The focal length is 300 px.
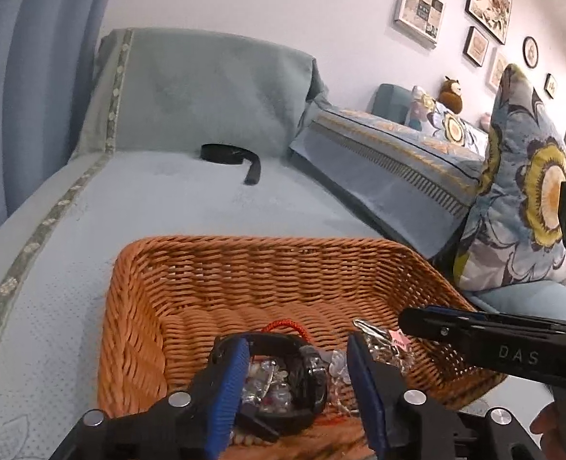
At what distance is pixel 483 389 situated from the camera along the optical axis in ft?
0.473

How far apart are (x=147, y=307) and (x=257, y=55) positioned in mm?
999

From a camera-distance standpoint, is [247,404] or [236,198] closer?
[247,404]

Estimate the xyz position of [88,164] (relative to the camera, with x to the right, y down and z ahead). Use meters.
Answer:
(-0.524, -0.193, 0.665)

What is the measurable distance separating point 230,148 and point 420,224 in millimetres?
640

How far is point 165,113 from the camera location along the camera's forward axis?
2.839 feet

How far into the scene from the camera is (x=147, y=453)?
0.050 m

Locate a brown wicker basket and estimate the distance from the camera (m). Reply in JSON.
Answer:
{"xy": [222, 282], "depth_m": 0.248}

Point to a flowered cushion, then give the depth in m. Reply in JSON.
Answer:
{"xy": [520, 191], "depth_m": 0.331}

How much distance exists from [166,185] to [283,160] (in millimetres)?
544

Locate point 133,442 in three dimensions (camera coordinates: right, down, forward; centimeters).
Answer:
(-4.2, 5.6, 5.8)

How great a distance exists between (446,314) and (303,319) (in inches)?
5.08

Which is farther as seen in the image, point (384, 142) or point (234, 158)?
point (234, 158)

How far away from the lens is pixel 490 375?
0.153m

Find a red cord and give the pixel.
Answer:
(284,323)

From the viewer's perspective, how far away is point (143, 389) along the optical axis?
0.428 ft

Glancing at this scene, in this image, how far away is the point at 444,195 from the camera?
48.8 centimetres

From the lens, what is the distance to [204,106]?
0.908 meters

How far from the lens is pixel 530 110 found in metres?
0.308

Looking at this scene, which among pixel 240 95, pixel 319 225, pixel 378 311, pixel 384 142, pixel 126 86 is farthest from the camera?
pixel 240 95

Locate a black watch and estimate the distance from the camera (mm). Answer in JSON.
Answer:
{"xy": [299, 384], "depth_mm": 144}

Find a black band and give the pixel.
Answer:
(229,155)
